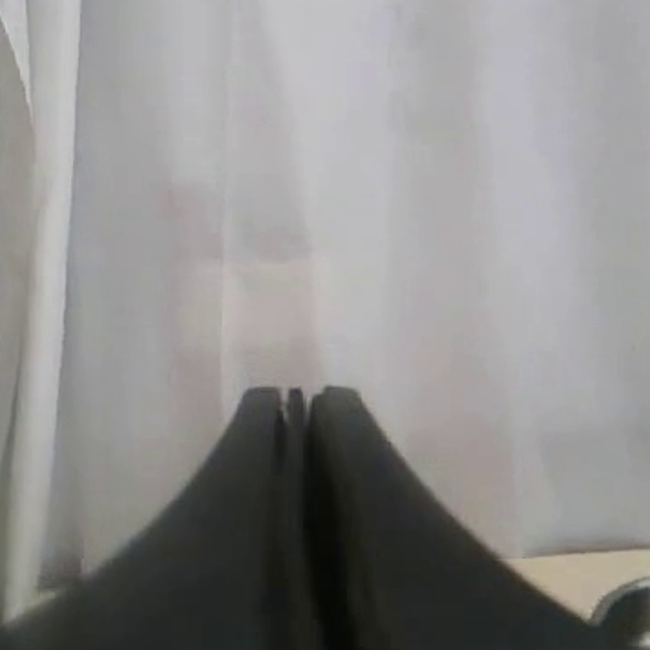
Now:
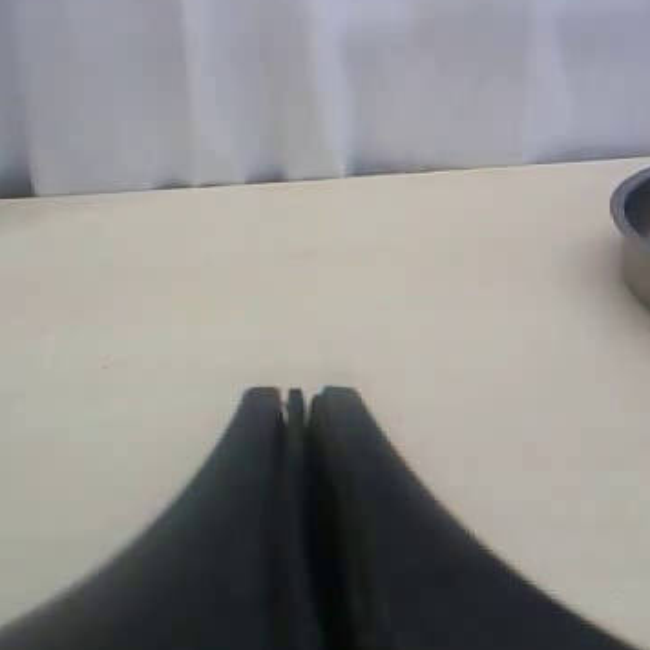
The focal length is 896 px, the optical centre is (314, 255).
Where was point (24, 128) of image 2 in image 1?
[81, 528]
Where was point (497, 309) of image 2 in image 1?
out of view
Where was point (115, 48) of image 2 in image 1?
[164, 462]
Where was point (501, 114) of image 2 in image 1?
[493, 509]
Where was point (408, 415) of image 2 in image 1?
out of view
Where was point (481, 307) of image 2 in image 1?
out of view
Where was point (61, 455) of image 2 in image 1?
out of view
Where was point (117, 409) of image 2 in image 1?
out of view
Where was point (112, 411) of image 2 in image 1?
out of view
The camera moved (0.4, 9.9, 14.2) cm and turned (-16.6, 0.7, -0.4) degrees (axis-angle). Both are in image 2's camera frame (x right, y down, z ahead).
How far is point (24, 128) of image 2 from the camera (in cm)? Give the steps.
Same point in image 1: (81, 528)
Lens distortion: small
Without the rotation = (81, 528) rotated by (16.6, -0.7, 0.4) degrees = (79, 259)
Shift in y = 259 - 128 = 131 px
Pixels from centre = 259 - 255 = 4 px
Depth = (focal length * move down - pixels from centre * move ahead) / shift = (896 * 9.9 - 4 * 14.2) / 131 = (8870.4 - 56.8) / 131 = 8813.6 / 131 = 67.3 cm
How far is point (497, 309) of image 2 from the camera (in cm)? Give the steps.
Same point in image 1: out of view, so can't triangulate
Depth ~ 52.5 cm
